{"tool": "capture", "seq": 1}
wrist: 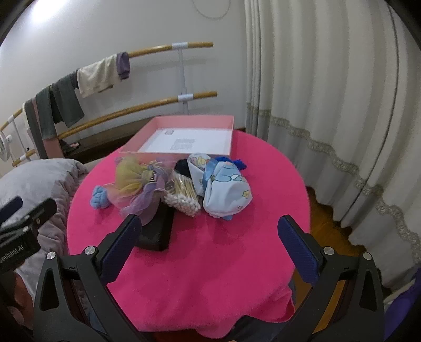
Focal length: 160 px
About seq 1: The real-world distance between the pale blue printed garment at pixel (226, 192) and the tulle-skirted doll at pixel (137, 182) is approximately 13.9cm.
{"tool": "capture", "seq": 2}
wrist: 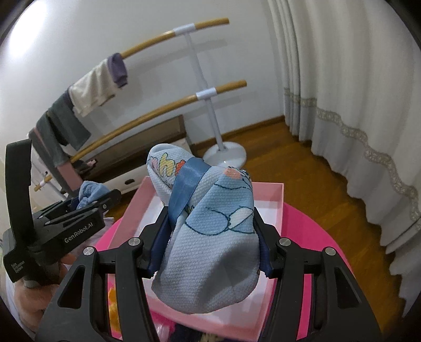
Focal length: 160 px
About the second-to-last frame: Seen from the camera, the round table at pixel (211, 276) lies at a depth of 18.8cm.
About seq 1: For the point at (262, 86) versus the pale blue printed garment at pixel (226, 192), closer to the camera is the pale blue printed garment at pixel (226, 192).
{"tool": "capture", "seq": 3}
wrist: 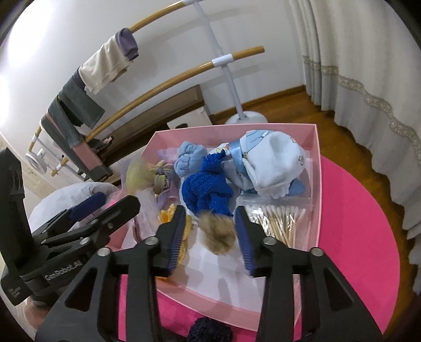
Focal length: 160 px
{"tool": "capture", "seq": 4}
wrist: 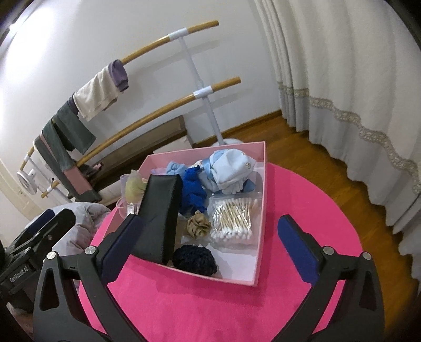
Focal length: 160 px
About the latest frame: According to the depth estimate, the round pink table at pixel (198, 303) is 17.0cm from the camera.
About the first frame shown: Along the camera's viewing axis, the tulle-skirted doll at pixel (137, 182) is 23.8cm out.
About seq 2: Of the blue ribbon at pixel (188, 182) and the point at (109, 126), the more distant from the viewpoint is the point at (109, 126).
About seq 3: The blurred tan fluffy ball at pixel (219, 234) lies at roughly 14.5cm from the camera.
